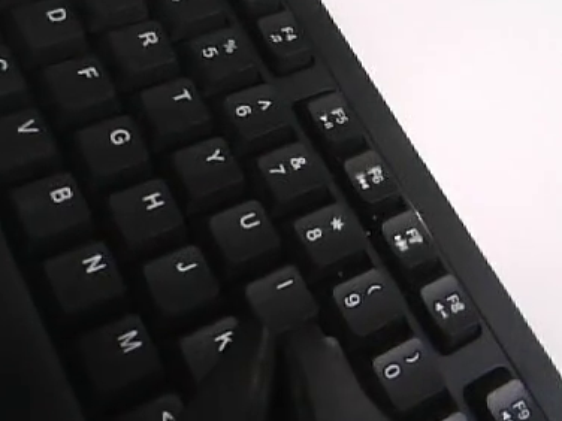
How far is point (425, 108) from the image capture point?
24.0cm

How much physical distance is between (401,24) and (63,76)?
12.0 centimetres

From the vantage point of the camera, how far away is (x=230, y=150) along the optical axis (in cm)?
19.1

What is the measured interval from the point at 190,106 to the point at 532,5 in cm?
14.9

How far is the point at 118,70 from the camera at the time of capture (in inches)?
7.44

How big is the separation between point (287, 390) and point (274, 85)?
0.392 ft

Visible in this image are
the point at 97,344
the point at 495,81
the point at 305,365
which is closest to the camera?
the point at 305,365

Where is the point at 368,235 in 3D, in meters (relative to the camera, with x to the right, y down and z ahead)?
(0.022, 0.006, 0.189)

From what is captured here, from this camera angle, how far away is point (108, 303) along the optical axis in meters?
0.164

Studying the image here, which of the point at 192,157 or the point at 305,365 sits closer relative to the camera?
the point at 305,365

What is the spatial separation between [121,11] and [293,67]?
0.049 meters

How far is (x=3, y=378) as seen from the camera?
153 mm

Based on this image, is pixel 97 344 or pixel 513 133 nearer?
pixel 97 344

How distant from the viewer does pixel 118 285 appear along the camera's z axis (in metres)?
0.166

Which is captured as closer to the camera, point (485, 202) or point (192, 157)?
point (192, 157)

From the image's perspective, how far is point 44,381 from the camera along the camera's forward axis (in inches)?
6.07

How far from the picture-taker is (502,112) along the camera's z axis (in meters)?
0.247

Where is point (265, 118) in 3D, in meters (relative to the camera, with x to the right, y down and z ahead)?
(-0.004, -0.024, 0.193)

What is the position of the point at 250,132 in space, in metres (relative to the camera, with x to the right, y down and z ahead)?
(-0.008, -0.020, 0.190)

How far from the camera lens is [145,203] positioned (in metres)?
0.175

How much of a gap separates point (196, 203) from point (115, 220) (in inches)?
0.78

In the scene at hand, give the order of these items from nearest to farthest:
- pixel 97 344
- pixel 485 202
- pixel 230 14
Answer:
pixel 97 344, pixel 230 14, pixel 485 202

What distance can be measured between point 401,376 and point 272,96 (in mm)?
79
